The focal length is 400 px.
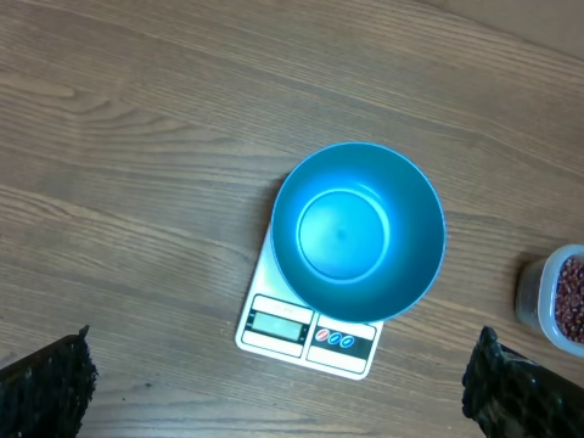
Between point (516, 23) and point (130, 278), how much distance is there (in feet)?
1.962

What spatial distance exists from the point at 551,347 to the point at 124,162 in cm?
56.2

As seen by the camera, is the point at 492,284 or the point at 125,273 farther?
the point at 492,284

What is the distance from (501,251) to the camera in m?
0.499

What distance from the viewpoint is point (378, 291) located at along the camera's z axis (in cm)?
40.7

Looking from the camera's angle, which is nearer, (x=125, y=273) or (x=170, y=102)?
(x=125, y=273)

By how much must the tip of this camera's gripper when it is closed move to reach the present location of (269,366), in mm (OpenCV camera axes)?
(-23, 130, 341)

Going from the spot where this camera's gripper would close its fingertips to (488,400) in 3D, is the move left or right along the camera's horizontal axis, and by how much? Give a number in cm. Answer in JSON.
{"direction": "right", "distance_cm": 4.8}

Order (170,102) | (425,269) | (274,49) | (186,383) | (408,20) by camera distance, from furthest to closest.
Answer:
(408,20) → (274,49) → (170,102) → (186,383) → (425,269)

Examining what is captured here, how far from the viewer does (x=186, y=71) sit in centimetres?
45.9

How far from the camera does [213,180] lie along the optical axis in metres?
0.449

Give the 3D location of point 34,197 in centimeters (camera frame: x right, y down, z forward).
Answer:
(-27.4, -2.3, 41.4)

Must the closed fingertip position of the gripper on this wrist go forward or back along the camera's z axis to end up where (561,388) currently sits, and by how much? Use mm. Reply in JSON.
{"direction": "back", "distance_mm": 25}

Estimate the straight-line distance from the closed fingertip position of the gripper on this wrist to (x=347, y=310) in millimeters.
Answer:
297

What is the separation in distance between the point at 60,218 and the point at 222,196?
17.2 centimetres

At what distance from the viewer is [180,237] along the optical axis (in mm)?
435

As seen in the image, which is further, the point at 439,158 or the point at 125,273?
the point at 439,158

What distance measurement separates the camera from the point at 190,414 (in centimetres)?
41.8

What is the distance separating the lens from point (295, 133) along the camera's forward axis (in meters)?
0.472

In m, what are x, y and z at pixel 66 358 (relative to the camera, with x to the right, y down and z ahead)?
(-0.049, 0.030, 0.084)

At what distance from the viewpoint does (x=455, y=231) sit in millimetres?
491

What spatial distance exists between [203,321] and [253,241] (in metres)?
0.103

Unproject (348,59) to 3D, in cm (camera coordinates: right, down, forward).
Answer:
(7.1, -20.1, 49.6)

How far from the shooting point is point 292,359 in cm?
42.7

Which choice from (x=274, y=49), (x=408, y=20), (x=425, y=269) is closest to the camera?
(x=425, y=269)

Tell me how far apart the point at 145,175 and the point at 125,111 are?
0.077m

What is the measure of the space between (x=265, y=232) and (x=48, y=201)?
0.773 ft
